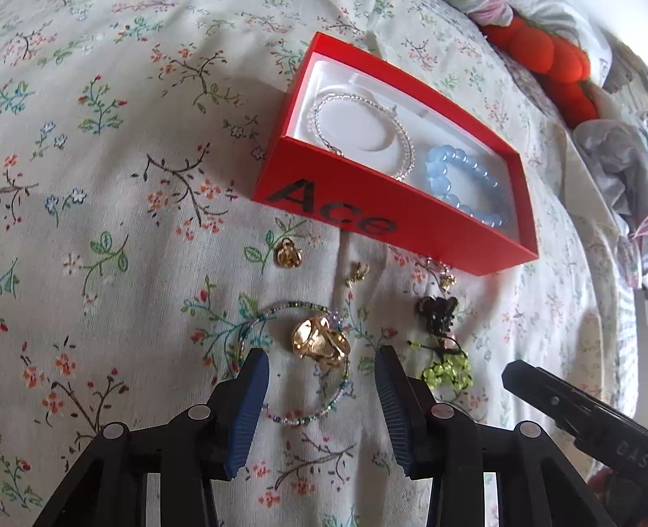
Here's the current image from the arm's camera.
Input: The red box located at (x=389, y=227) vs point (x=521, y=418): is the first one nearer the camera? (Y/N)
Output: Y
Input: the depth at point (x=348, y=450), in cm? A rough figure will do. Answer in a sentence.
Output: From the viewpoint of this photo, point (x=348, y=450) is 14 cm away.
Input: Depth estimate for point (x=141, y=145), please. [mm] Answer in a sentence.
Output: The camera sees point (x=141, y=145) at a depth of 124 mm.
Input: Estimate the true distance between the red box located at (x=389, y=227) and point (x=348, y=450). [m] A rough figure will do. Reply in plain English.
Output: Straight-line distance, the red box located at (x=389, y=227) to point (x=348, y=450): 0.13 m.
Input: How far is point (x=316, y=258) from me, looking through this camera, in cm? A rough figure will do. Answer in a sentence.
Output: Looking through the camera, point (x=316, y=258) is about 16 cm away.
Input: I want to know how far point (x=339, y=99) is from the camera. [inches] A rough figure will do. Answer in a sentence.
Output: From the viewpoint of this photo, point (x=339, y=99) is 6 in away.
